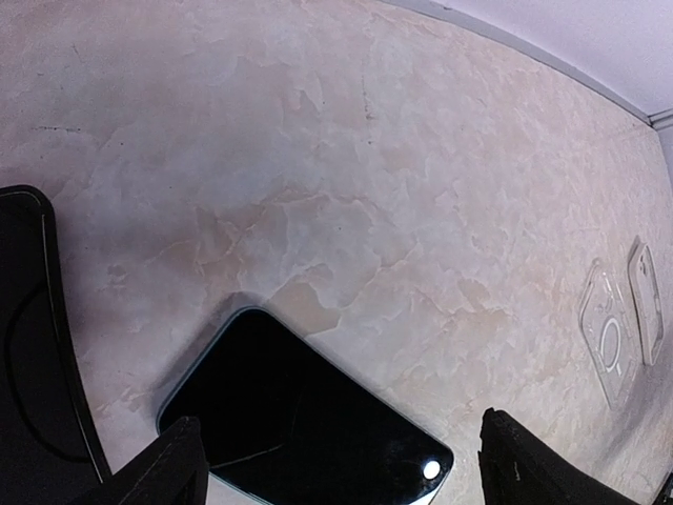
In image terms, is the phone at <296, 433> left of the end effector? Yes
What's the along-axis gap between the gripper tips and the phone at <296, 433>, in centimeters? Roughly 3.5 centimeters.
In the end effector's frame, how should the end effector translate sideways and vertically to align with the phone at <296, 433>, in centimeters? 1.9 centimeters to the left, 4.6 centimeters down.
